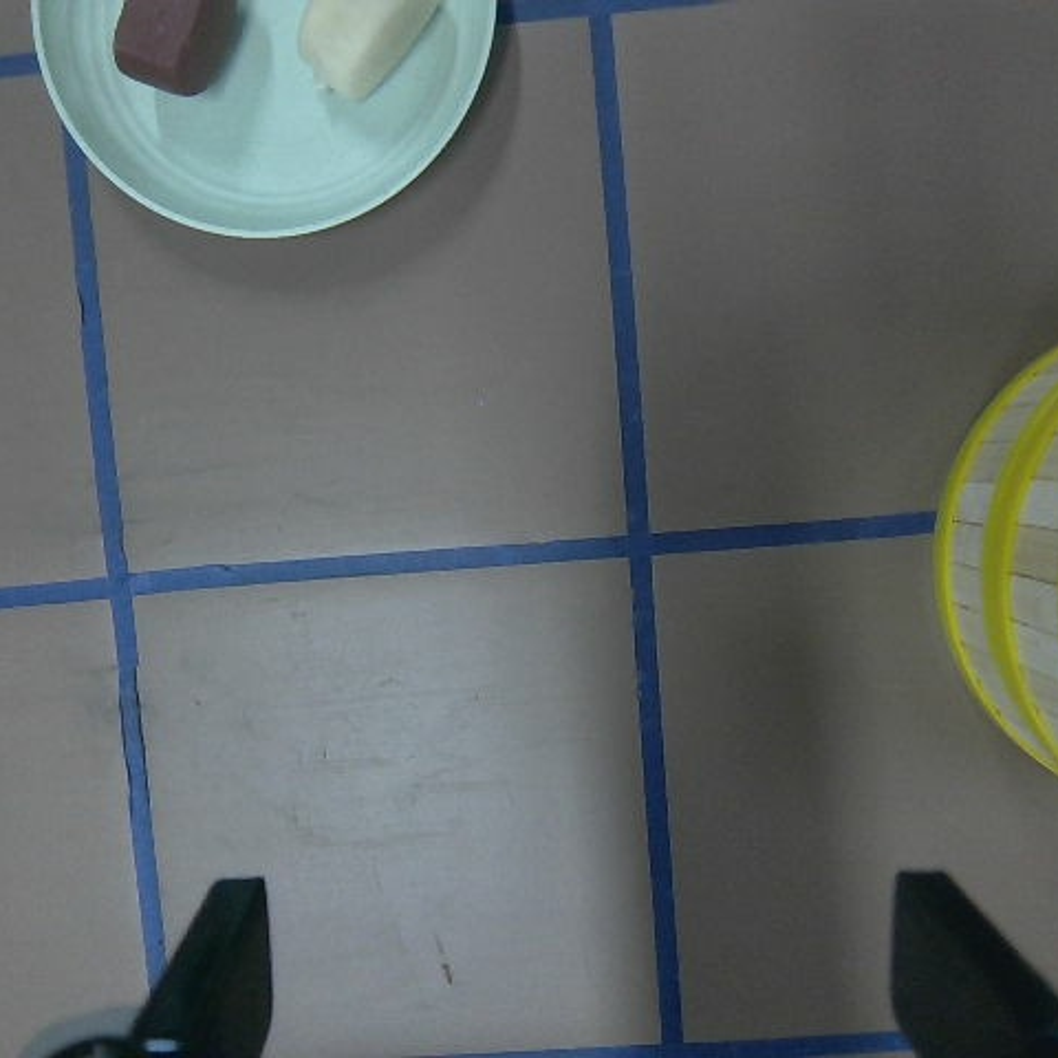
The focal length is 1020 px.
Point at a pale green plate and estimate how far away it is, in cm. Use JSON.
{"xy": [265, 155], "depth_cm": 45.4}
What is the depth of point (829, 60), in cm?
44.4
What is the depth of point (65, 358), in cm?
46.8
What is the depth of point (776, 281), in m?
0.451
